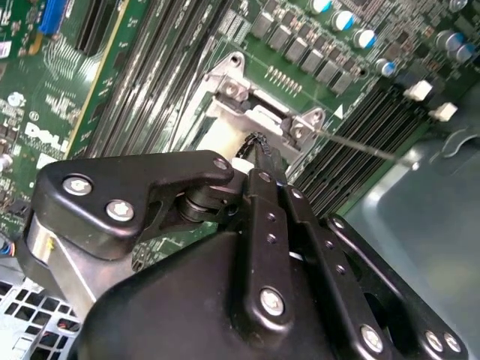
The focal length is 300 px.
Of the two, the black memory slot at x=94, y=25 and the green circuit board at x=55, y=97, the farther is the green circuit board.
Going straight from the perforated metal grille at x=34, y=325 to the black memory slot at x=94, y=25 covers 0.24 m.
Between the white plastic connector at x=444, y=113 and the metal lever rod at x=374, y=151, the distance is 0.04 m.
